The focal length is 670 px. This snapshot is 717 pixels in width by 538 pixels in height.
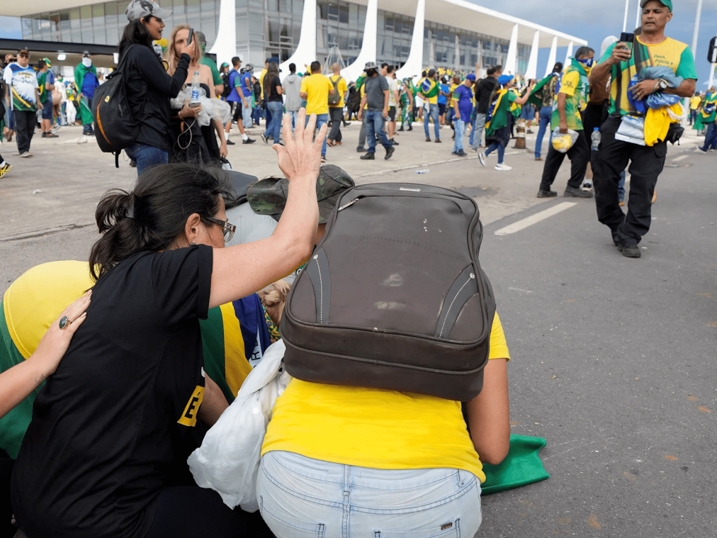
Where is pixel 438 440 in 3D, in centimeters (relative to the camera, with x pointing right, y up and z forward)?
(17, -38, 153)

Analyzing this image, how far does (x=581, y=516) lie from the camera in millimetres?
2373

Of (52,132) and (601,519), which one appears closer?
(601,519)

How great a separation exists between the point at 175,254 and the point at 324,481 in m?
0.65

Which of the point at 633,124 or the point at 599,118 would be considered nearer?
the point at 633,124

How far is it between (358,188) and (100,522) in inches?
43.6

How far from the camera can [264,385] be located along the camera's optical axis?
1.72m

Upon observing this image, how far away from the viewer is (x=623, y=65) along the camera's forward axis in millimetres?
5901

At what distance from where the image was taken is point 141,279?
62.7 inches

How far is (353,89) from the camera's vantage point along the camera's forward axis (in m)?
20.4

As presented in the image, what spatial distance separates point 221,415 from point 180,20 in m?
44.2

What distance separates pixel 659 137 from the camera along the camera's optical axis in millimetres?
5759

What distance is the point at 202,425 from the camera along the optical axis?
2.20 m

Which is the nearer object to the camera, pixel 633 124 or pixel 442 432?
pixel 442 432

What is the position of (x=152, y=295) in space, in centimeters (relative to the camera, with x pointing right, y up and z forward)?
(-50, -6, 157)

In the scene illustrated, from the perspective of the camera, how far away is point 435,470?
4.93 feet

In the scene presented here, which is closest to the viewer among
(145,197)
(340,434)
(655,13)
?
(340,434)

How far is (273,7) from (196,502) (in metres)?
42.5

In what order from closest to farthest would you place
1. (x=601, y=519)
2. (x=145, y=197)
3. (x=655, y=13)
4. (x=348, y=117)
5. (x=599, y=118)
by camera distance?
(x=145, y=197), (x=601, y=519), (x=655, y=13), (x=599, y=118), (x=348, y=117)

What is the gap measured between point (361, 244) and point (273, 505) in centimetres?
64

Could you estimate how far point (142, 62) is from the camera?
4.58 metres

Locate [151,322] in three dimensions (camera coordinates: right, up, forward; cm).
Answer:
(-50, -13, 158)

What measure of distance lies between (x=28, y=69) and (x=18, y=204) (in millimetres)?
5000
